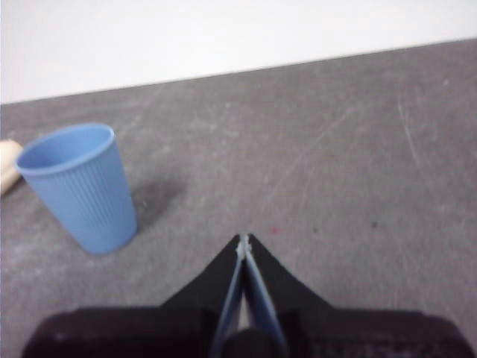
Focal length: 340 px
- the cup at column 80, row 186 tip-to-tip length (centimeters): 11.8
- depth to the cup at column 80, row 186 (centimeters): 25.7
